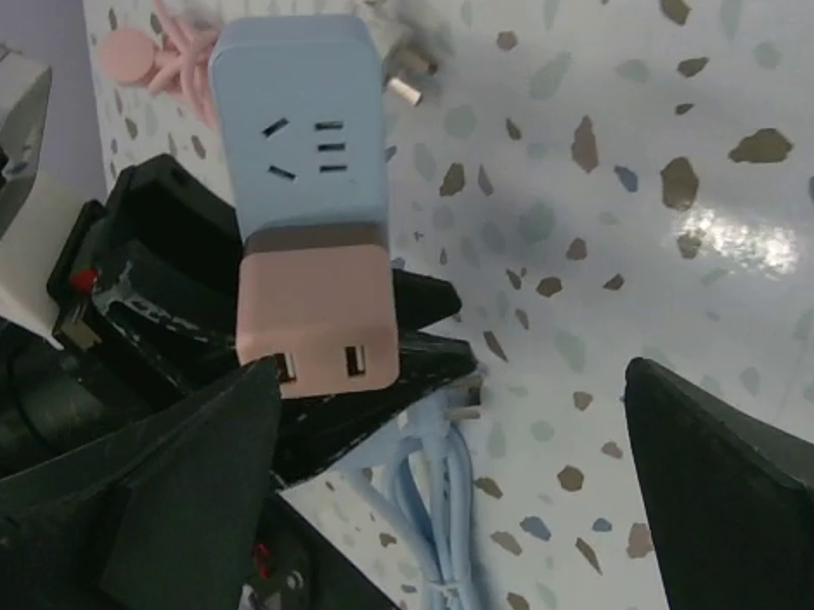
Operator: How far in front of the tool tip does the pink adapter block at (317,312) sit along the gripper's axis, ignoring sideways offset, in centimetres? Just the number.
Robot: 2.5
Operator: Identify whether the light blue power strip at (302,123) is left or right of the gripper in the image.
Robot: left
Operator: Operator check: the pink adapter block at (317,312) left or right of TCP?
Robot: left
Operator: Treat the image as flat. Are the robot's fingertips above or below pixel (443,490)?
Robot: Above.
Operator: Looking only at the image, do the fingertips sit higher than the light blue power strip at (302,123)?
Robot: Nope.
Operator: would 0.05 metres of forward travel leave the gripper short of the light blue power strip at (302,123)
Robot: Yep.
